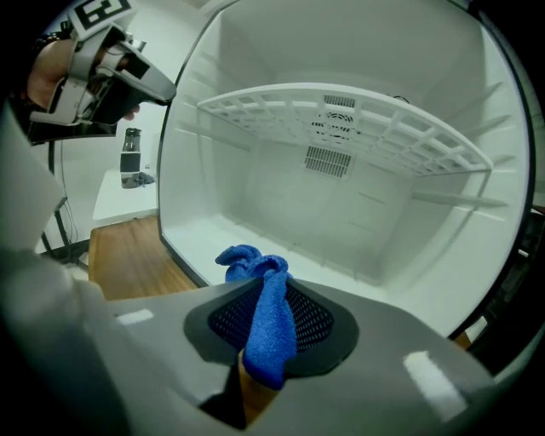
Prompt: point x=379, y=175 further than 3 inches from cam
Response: Yes

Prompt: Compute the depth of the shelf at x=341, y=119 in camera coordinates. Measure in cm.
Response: 11.3 centimetres

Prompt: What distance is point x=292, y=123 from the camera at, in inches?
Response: 6.4 inches

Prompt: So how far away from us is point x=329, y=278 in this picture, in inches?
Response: 7.0 inches

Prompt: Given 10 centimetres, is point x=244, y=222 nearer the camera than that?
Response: No

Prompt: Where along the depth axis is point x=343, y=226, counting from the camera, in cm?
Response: 24.8 centimetres

